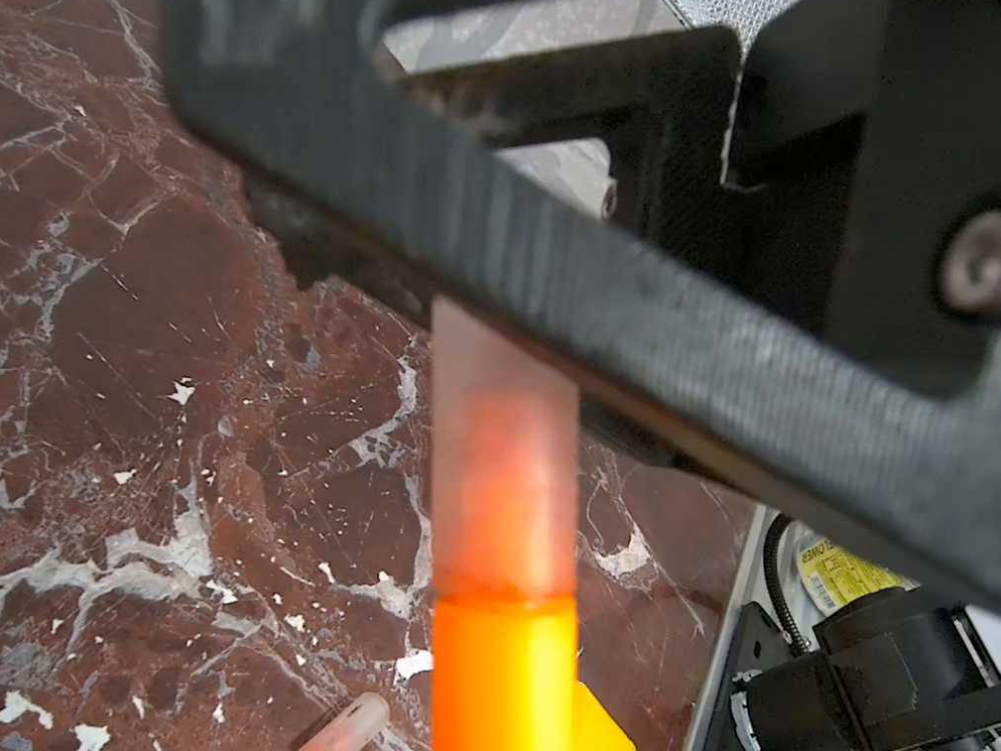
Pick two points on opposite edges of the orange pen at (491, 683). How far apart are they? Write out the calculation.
Real size ≈ 1.4 cm
Endpoints: (433, 683), (572, 684)
Size in the image = √((572 - 433)² + (684 - 683)²) = 139 px
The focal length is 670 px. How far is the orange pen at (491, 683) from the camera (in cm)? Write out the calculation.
Distance = focal length · real size / size in the image = 670 · 1.4 / 139 = 6.7 cm
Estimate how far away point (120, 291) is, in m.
0.308
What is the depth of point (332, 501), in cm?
32.4
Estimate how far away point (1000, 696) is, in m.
0.316
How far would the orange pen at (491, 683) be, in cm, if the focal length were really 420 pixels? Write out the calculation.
Distance = focal length · real size / size in the image = 420 · 1.4 / 139 = 4.2 cm
